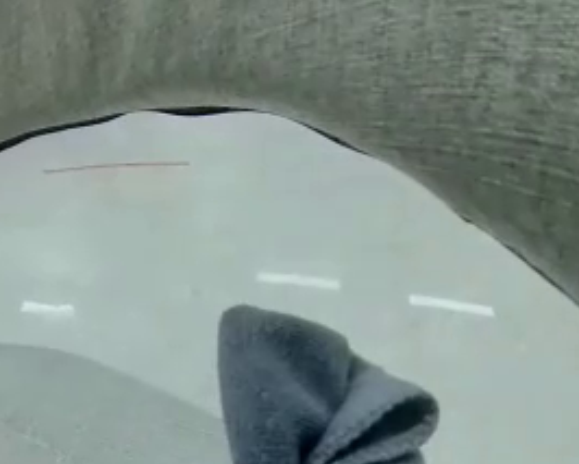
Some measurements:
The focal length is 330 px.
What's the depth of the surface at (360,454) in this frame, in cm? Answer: Approx. 7.9 cm.
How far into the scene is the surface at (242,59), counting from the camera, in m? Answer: Approx. 0.112 m.
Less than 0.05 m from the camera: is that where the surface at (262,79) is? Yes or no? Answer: No.
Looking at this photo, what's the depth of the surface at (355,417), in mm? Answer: Approx. 84 mm.
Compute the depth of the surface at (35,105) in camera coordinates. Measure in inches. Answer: Approx. 6.5 in.
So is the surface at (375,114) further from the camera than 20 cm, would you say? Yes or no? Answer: No.
